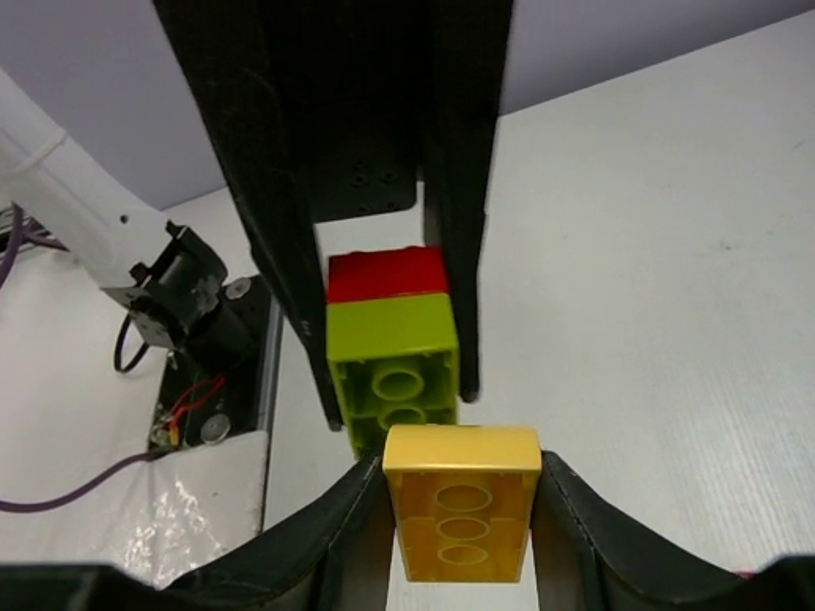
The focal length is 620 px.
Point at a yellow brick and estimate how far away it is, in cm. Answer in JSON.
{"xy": [461, 481], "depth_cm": 12.8}
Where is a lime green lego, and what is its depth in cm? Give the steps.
Pixel: (392, 347)
Edges: (334, 381), (458, 363)
Apparent size = sqrt((458 - 334)**2 + (381 - 363)**2) = 125 px
True size ~ 3.2 cm
Distance = focal length * true size / apparent size = 620 * 3.2 / 125 = 15.9 cm
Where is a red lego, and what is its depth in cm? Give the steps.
Pixel: (409, 271)
Edges: (328, 279), (444, 268)
Apparent size = sqrt((444 - 328)**2 + (279 - 268)**2) = 117 px
True size ~ 3.1 cm
Distance = focal length * true size / apparent size = 620 * 3.1 / 117 = 16.4 cm
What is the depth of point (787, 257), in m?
0.484
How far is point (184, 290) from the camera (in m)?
0.508
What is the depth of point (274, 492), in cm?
51.2
